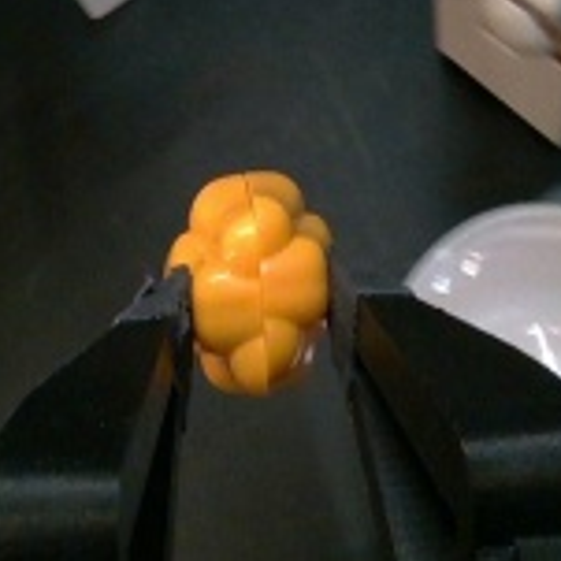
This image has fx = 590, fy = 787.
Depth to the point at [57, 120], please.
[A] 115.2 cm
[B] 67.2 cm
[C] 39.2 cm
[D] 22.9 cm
[C]
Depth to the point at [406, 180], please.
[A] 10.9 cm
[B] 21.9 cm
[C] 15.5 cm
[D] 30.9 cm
[D]
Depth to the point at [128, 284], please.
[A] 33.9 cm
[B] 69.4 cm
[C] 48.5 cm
[A]
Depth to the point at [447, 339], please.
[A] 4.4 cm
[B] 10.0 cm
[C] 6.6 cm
[B]
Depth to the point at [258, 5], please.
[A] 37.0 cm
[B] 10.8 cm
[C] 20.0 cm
[A]
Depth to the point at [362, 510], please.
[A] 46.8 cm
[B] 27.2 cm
[B]
